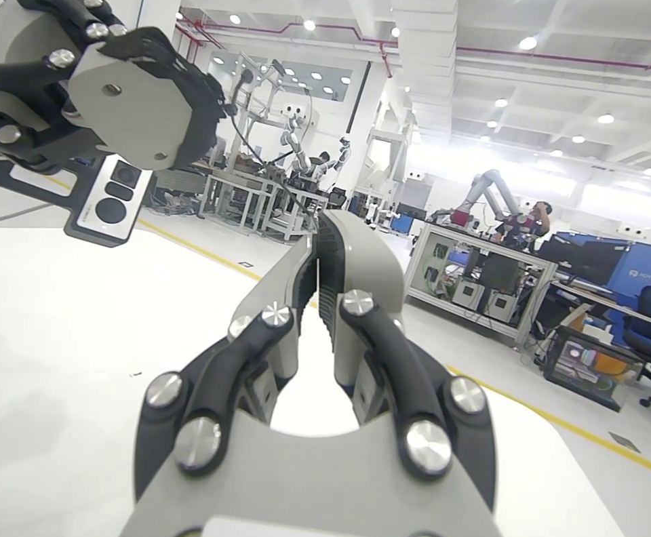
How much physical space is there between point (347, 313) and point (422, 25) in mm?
5380

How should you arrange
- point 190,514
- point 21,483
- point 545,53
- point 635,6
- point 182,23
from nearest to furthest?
point 190,514 → point 21,483 → point 635,6 → point 545,53 → point 182,23

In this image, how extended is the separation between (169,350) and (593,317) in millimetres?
3596

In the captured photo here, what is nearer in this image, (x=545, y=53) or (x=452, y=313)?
(x=452, y=313)

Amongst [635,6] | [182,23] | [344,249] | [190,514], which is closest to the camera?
[190,514]

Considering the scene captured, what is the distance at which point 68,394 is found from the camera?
293mm

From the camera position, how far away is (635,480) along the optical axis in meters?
1.835

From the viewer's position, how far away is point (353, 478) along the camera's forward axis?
0.060 m

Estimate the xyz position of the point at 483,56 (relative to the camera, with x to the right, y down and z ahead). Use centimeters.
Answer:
(270.7, -365.7, 483.9)

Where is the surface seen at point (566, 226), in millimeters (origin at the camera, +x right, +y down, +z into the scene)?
(4707, -866, 6011)

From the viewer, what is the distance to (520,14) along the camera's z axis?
154.08 inches

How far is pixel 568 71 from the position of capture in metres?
4.507

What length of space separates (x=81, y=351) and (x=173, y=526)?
386mm

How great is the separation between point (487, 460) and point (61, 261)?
0.661 meters

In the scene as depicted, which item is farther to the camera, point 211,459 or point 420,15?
point 420,15

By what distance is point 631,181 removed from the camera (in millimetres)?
5741

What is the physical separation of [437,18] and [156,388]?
5.274 m

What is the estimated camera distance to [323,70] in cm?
622.1

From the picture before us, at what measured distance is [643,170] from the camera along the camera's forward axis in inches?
223.08

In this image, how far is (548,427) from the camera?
55.1 cm

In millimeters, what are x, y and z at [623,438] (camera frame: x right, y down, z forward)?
(1963, 1093, 2228)

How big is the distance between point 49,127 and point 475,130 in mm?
7621

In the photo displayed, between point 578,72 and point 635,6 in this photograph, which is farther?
point 578,72
